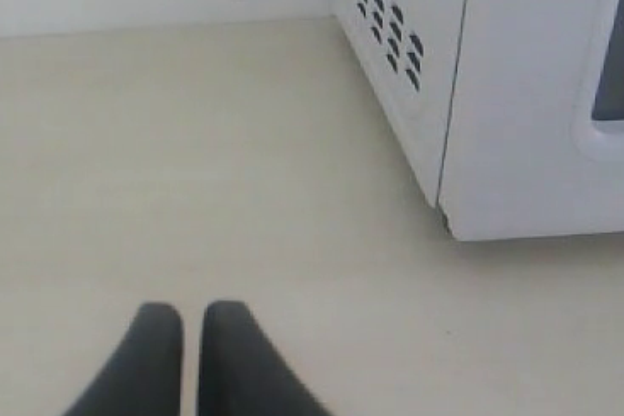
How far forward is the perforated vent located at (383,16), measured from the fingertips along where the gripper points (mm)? Roughly 359 mm ahead of the tips.
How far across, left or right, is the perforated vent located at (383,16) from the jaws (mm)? Looks like 99 mm right.
